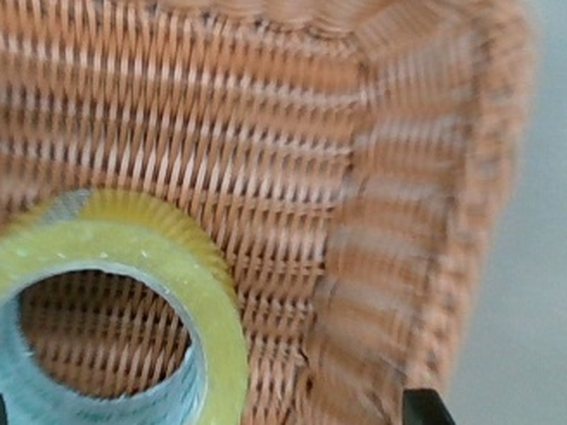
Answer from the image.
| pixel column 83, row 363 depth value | 27.4 centimeters. |
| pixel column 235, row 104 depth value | 25.3 centimeters. |
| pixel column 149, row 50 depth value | 24.4 centimeters. |
